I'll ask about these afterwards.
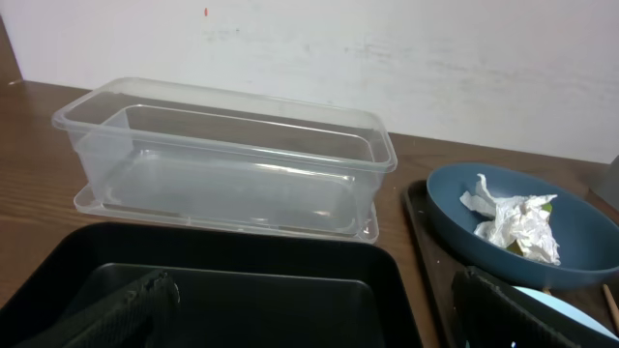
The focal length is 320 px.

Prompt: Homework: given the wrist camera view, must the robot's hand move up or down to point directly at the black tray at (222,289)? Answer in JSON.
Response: {"estimate": "down"}

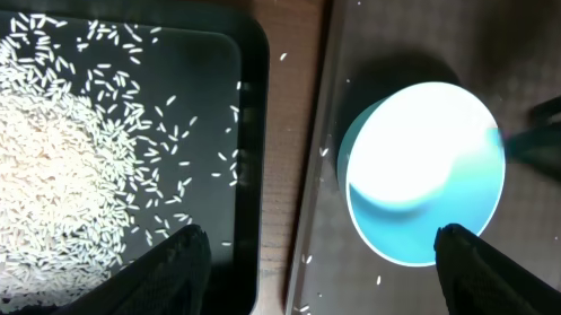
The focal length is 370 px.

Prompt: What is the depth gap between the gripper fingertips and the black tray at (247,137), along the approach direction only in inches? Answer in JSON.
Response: {"estimate_in": 5.3}

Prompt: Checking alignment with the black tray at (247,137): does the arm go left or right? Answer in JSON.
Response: {"estimate": "left"}

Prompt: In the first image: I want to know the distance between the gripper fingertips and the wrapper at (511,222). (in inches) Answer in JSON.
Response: {"estimate_in": 12.7}

